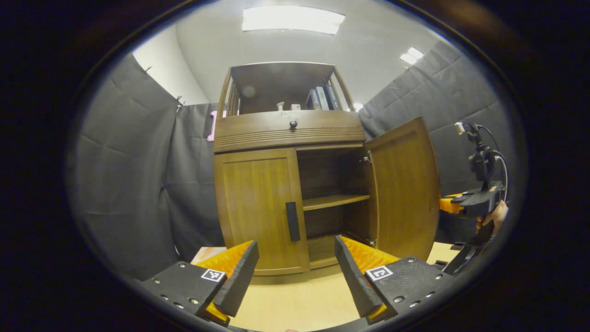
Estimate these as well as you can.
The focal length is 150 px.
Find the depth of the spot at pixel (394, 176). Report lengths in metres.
0.430 metres
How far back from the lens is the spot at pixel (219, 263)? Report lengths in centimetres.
8.9 centimetres
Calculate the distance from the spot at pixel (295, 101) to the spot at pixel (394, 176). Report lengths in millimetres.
891 millimetres
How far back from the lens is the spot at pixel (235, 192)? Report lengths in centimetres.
47.0 centimetres
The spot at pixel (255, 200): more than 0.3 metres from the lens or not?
Yes
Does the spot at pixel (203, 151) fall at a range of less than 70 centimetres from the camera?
No
